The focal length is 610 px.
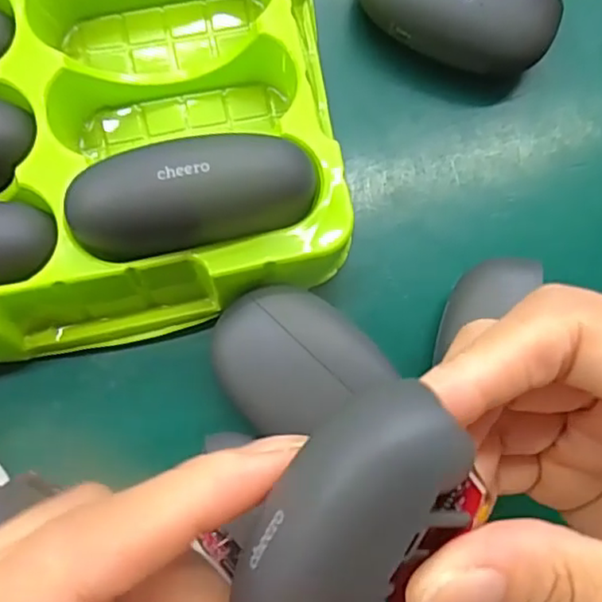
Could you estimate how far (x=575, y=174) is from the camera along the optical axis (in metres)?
0.219

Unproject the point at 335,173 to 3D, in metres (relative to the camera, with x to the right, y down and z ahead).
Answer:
(0.010, -0.036, 0.184)

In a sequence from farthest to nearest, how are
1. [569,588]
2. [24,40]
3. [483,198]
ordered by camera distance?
[483,198] > [24,40] > [569,588]

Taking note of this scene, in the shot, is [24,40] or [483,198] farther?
[483,198]

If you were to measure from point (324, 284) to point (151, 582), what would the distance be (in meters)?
0.116

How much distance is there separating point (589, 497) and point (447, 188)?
0.115 metres

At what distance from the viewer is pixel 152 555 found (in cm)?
10.0

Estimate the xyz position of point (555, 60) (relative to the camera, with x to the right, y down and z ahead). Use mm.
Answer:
(92, -86, 226)

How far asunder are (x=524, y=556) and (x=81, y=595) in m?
0.074

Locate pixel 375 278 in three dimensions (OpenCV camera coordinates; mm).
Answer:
(26, -7, 210)

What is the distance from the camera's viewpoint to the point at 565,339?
11.1 centimetres

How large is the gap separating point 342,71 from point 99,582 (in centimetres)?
18.4

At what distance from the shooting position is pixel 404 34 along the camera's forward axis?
210mm

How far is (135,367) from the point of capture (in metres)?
0.205

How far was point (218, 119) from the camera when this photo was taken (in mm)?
213

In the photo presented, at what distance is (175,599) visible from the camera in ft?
0.388

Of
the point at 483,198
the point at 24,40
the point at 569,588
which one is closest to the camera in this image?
the point at 569,588

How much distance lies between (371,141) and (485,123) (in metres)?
0.042

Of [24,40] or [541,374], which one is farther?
[24,40]

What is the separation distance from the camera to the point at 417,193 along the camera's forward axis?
216 millimetres

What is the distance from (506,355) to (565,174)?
132 mm

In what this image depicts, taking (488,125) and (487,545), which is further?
(488,125)

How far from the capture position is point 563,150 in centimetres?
22.1
